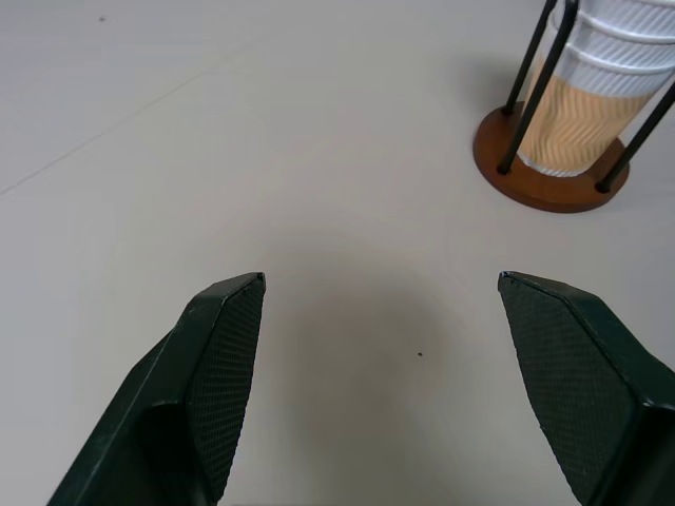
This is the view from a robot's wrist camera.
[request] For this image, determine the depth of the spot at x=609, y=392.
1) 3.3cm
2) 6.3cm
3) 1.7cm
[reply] 2) 6.3cm
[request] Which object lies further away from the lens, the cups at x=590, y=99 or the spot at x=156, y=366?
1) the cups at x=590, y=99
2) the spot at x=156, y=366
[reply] 1) the cups at x=590, y=99
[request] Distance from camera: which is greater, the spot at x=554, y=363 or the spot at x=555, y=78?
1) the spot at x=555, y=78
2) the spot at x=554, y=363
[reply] 1) the spot at x=555, y=78
